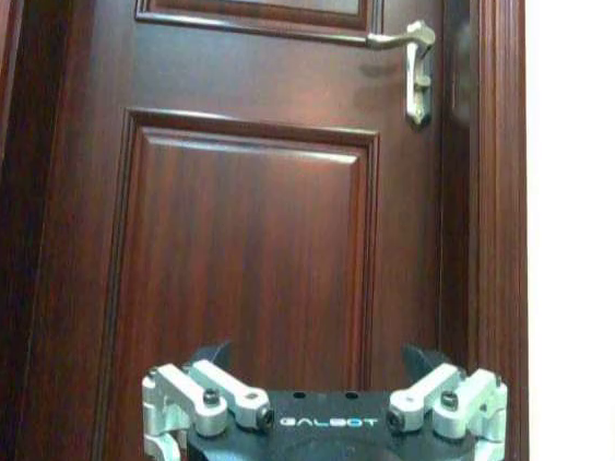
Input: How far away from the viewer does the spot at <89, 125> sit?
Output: The spot at <89, 125> sits about 596 millimeters away.
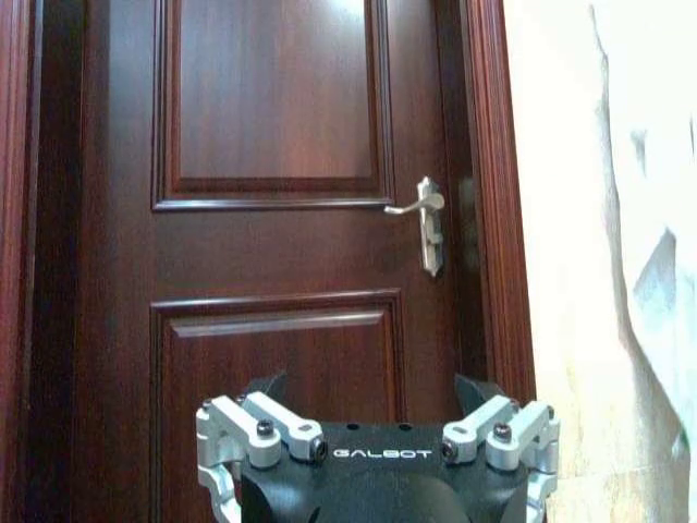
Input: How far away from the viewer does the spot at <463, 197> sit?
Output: The spot at <463, 197> sits about 664 millimeters away.
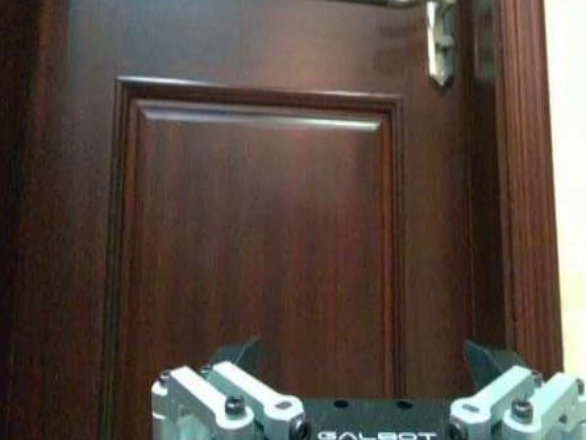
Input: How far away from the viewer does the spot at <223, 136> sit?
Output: The spot at <223, 136> sits about 669 millimeters away.
